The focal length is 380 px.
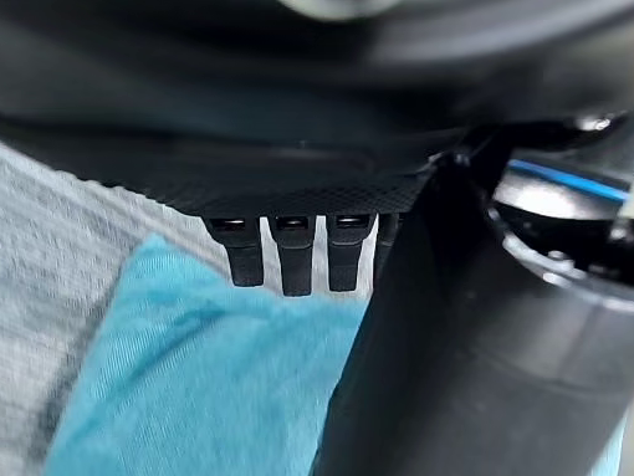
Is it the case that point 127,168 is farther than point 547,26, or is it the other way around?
point 127,168

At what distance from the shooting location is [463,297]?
0.060 m

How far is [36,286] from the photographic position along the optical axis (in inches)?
10.83

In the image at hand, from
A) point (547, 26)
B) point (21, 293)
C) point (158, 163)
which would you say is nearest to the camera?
point (547, 26)

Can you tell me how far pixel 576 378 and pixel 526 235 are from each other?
23 millimetres

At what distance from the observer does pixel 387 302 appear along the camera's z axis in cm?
7.8

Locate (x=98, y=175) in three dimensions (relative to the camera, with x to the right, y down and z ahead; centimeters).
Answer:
(-4.0, -1.1, 7.0)

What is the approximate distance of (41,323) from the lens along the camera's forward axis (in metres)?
0.276

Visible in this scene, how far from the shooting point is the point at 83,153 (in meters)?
0.064

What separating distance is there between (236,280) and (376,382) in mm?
104

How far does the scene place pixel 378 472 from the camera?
0.077 metres

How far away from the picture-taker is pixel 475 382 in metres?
0.061

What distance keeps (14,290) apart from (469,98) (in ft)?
1.062

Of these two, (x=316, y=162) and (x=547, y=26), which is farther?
(x=316, y=162)

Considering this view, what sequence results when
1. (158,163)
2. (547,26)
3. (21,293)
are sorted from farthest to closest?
(21,293) → (158,163) → (547,26)

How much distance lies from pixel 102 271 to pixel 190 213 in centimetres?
24.8

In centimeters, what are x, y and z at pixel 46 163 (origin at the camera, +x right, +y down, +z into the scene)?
(-4.8, -1.3, 6.8)

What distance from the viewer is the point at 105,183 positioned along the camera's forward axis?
7.8cm

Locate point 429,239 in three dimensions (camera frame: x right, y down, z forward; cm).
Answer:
(2.0, 0.0, 6.8)

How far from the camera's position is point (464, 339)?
6.1cm

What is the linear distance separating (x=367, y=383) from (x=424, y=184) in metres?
0.044

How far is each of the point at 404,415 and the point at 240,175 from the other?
0.055 m
